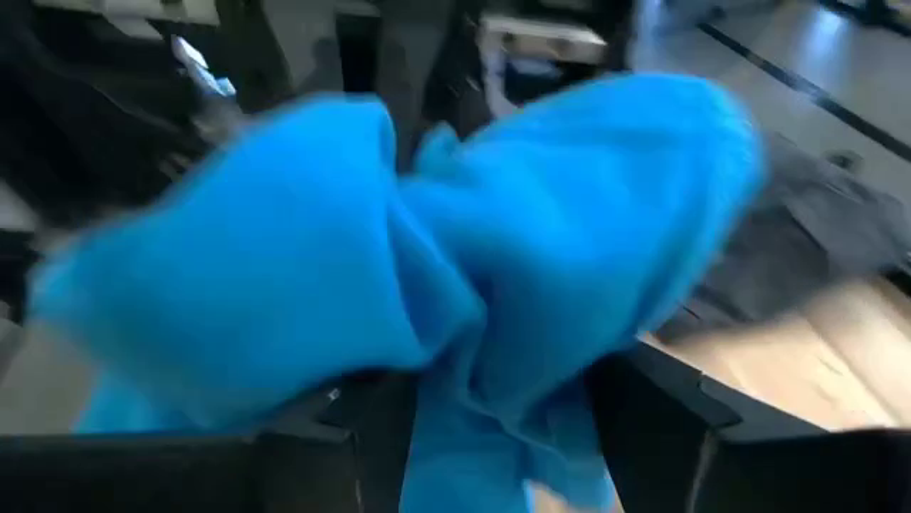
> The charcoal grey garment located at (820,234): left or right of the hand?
Right.
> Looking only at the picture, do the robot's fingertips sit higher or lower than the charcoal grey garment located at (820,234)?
Lower.
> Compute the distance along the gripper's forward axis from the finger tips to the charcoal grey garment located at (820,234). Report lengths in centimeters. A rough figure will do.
30 cm.
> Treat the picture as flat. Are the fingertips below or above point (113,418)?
Above.
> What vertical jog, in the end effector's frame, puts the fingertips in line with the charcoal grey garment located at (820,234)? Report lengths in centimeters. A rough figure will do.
Down 7 cm.
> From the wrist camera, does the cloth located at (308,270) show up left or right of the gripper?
Left.
